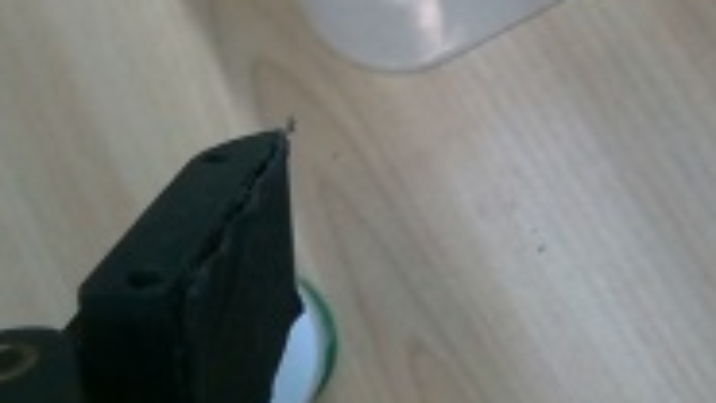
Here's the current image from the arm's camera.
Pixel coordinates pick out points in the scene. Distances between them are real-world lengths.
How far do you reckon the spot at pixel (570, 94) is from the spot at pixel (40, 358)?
18.5 centimeters.
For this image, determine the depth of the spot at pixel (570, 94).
23.0 centimeters.
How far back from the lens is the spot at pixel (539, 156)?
22.9 centimeters.
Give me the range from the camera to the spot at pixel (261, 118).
23.5 centimeters.
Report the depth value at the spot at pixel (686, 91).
22.9 centimeters.
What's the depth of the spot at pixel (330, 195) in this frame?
23.1 centimeters.
